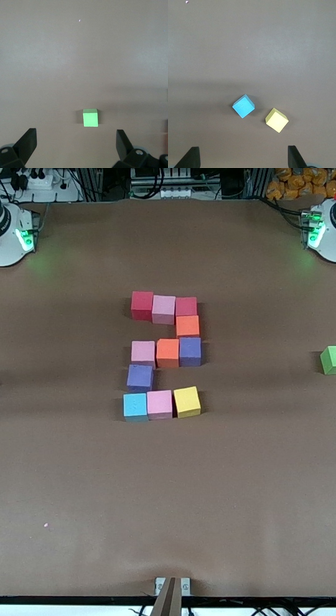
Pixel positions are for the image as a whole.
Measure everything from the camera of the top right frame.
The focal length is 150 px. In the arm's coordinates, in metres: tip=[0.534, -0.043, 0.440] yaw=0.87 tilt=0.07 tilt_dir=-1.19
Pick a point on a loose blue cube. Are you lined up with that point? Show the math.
Loose blue cube: pixel (243, 106)
Where the gripper would land: (253, 89)
Gap right in the picture ~ -0.037 m
Gap up in the picture ~ -0.057 m
Picture right, in the arm's axes = (cos(yaw), sin(yaw)) = (cos(0.87), sin(0.87)) = (0.645, 0.764)
Picture up, in the arm's axes = (-sin(yaw), cos(yaw)) = (-0.764, 0.645)
Move = gap right * picture right + gap up * picture up = -0.037 * (0.645, 0.764) + (-0.057) * (-0.764, 0.645) = (0.020, -0.065) m
Target = tip + move = (0.534, -0.043) + (0.020, -0.065) = (0.554, -0.108) m
Distance to move = sqrt(0.020**2 + (-0.065)**2) = 0.068 m
Lined up (within 0.02 m)? 0.068 >= 0.02, so no
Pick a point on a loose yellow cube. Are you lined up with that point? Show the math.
Loose yellow cube: pixel (277, 120)
Where the gripper would land: (253, 89)
Gap right in the picture ~ 0.088 m
Gap up in the picture ~ -0.113 m
Picture right, in the arm's axes = (cos(yaw), sin(yaw)) = (cos(0.87), sin(0.87)) = (0.645, 0.764)
Picture up, in the arm's axes = (-sin(yaw), cos(yaw)) = (-0.764, 0.645)
Move = gap right * picture right + gap up * picture up = 0.088 * (0.645, 0.764) + (-0.113) * (-0.764, 0.645) = (0.143, -0.006) m
Target = tip + move = (0.534, -0.043) + (0.143, -0.006) = (0.677, -0.049) m
Distance to move = sqrt(0.143**2 + (-0.006)**2) = 0.143 m
Lined up (within 0.02 m)? 0.143 >= 0.02, so no
